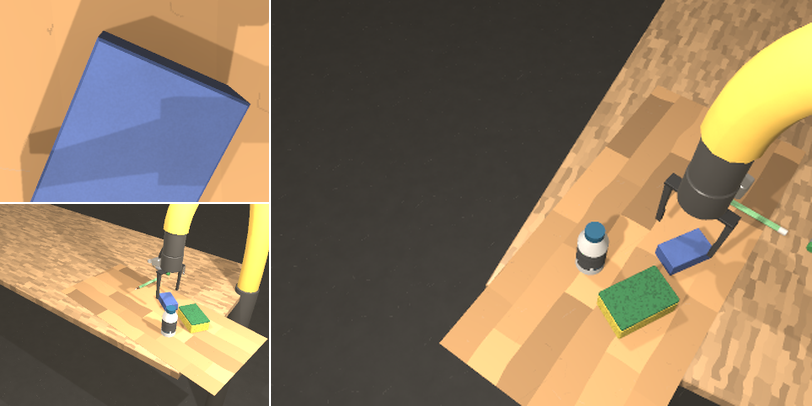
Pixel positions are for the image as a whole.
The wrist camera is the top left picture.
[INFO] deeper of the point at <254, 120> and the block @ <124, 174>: the point at <254, 120>
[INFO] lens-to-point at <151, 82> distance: 11.4 cm
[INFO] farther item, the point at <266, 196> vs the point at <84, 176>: the point at <266, 196>
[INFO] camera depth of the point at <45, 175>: 12.0 cm
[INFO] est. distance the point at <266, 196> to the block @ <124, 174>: 6.3 cm
